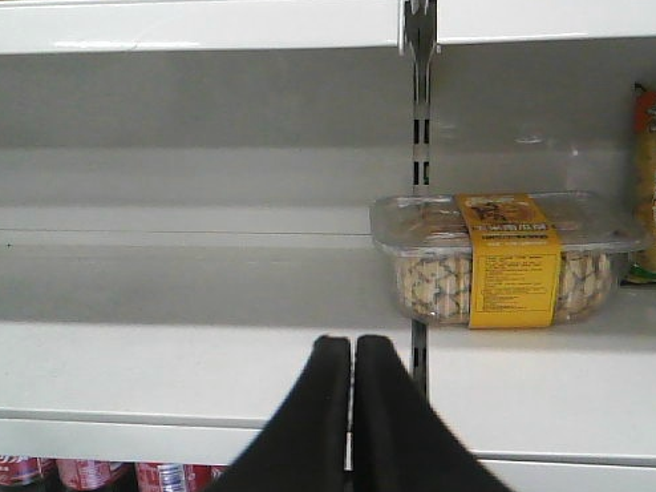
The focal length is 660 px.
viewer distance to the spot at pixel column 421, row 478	2.9 in
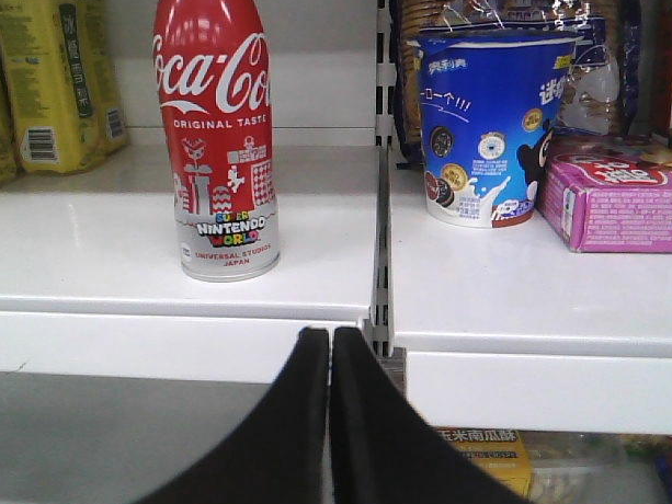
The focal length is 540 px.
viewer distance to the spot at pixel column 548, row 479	17.4 in
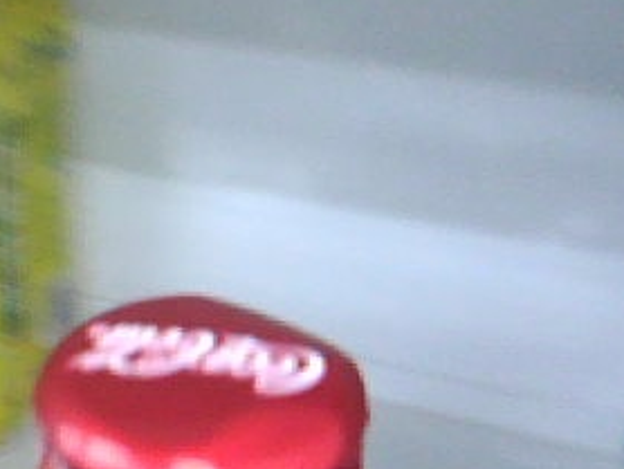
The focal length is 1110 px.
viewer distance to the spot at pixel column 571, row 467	19.4 in
